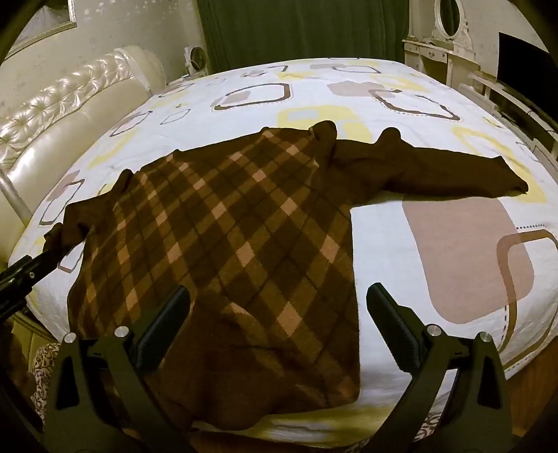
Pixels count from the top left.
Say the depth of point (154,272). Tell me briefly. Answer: 20.1 cm from the camera.
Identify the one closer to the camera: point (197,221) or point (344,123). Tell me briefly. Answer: Looks like point (197,221).
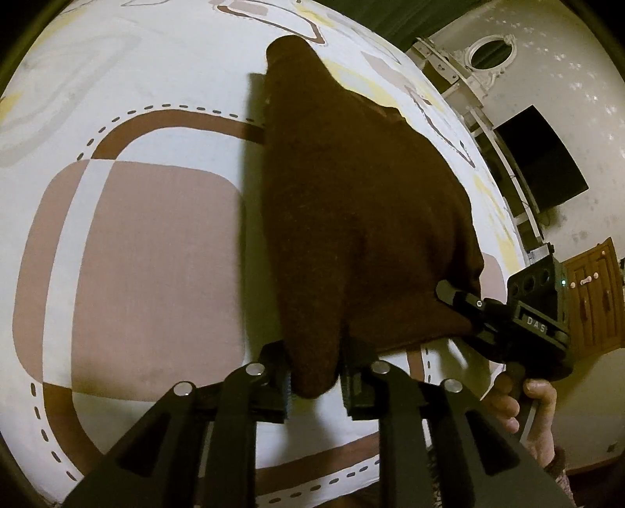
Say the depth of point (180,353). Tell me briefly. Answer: 8.5 cm from the camera.
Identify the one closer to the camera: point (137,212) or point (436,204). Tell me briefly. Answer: Looks like point (137,212).
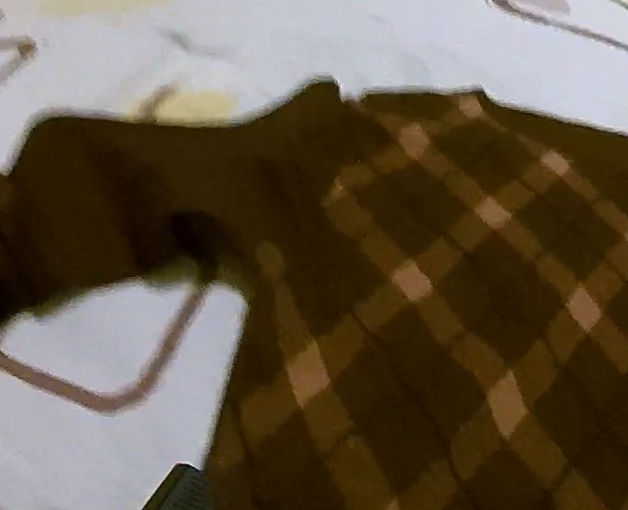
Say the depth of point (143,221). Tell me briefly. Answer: 25.0 cm from the camera.
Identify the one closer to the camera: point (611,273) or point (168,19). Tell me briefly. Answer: Looks like point (611,273).
